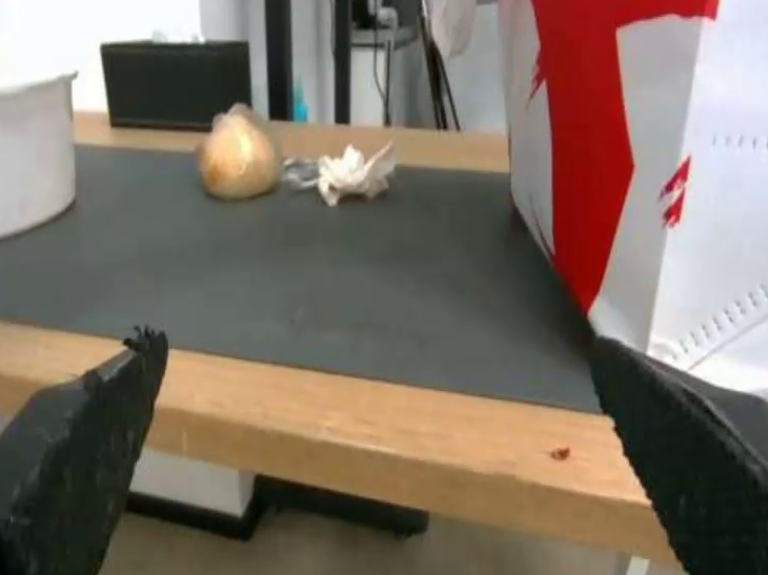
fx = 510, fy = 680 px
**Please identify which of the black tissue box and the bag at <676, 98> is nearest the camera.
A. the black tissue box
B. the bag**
B

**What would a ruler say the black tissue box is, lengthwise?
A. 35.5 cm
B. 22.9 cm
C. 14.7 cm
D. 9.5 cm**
B

